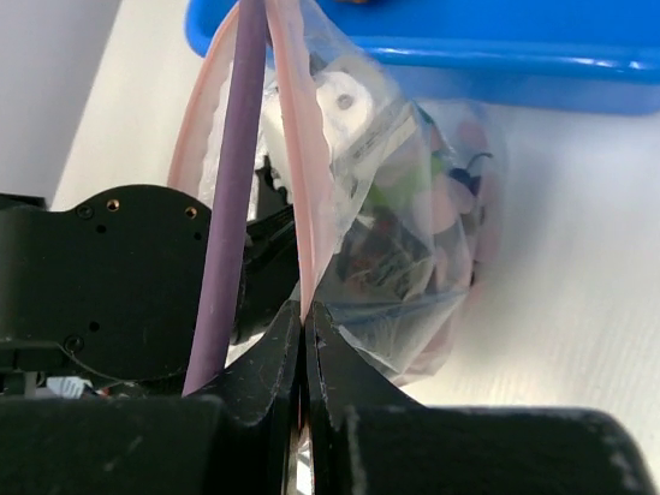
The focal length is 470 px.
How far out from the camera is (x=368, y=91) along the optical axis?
0.178 metres

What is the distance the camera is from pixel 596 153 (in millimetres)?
334

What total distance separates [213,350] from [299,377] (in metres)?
0.027

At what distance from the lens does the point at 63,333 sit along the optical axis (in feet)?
0.383

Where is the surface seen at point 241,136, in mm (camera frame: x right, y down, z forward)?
(-23, -29, 121)

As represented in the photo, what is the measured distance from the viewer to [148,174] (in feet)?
1.933

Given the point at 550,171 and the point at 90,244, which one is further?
the point at 550,171

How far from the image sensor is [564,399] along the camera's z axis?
31.8 centimetres

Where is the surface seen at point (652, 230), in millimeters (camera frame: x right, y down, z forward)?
(210, -11, 310)

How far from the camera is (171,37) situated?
0.618 metres

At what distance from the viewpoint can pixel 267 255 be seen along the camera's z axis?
8.09 inches

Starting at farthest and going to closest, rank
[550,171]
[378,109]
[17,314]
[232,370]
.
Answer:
[550,171] > [378,109] > [17,314] > [232,370]

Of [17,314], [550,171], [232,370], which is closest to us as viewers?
[232,370]

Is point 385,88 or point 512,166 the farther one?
point 512,166

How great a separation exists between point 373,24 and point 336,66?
31.1 centimetres

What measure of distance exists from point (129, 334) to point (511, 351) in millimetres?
288

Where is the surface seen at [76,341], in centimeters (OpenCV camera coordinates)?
(-6.6, 2.4, 11.9)

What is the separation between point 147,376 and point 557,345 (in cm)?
28.9

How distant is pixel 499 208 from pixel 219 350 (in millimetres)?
299

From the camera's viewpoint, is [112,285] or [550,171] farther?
[550,171]

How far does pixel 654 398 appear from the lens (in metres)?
0.293

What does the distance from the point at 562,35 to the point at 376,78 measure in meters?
0.255

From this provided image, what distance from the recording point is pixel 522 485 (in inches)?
1.22
